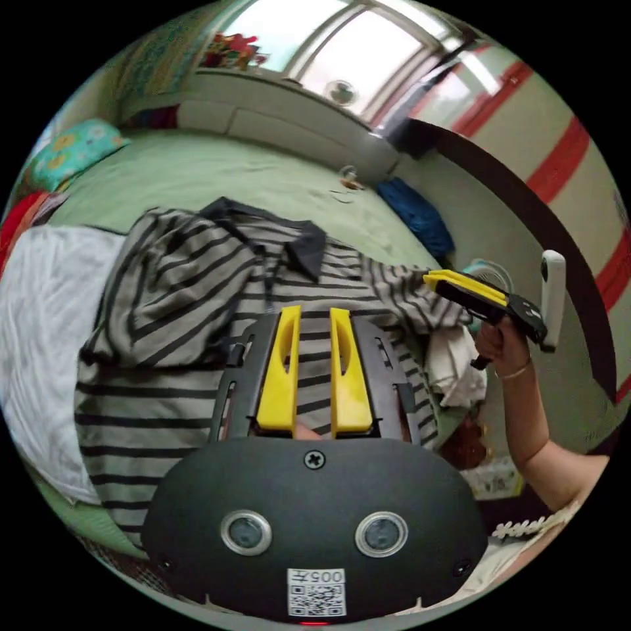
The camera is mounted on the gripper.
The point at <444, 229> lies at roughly 1151 mm from the camera.
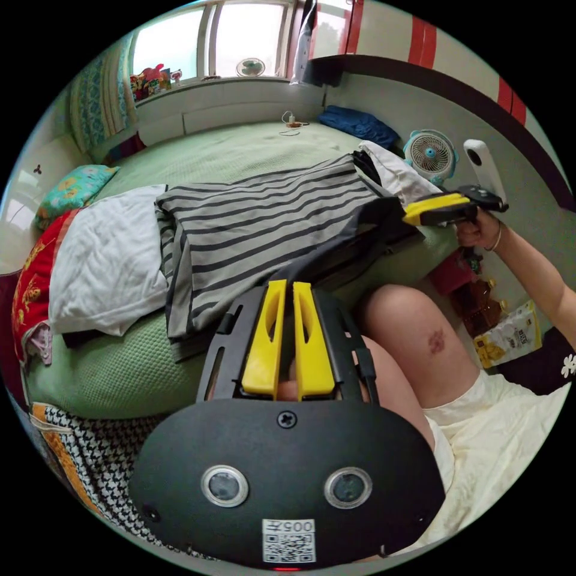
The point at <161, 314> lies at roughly 255 mm from the camera.
